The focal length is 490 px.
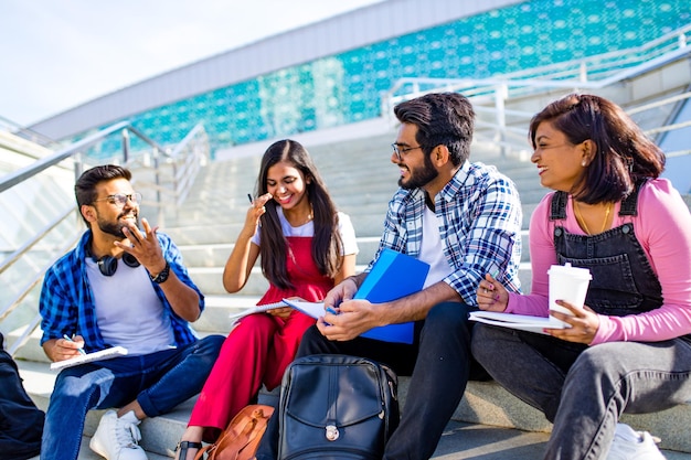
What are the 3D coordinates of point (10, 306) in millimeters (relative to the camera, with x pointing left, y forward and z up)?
(1963, 2896, -446)

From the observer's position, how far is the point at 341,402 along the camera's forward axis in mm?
1542

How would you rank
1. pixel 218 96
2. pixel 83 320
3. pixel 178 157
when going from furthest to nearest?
pixel 218 96, pixel 178 157, pixel 83 320

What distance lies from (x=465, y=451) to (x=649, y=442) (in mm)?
622

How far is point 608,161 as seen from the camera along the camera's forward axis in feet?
4.76

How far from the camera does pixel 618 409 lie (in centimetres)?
119

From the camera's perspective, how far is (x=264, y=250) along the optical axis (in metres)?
2.35

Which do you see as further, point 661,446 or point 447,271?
point 447,271

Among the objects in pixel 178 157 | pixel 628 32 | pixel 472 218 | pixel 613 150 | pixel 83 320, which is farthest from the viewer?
pixel 628 32

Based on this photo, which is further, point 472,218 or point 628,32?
point 628,32

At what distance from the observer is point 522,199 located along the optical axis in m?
4.02

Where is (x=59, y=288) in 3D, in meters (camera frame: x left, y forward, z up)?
(1.30, 2.24, -0.27)

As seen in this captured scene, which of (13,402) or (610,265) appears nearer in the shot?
(610,265)

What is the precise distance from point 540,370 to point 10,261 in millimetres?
2875

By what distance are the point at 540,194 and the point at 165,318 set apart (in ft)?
9.84

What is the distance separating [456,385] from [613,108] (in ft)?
3.15

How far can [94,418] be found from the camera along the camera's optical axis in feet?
7.47

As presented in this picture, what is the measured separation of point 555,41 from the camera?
466 inches

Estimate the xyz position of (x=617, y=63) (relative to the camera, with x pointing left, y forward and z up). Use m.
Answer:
(-4.09, 7.42, 2.50)

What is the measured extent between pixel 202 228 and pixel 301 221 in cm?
208

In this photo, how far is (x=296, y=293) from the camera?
2.27 meters

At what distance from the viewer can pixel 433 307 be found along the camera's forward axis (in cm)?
158

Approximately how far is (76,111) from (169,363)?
19.2 metres
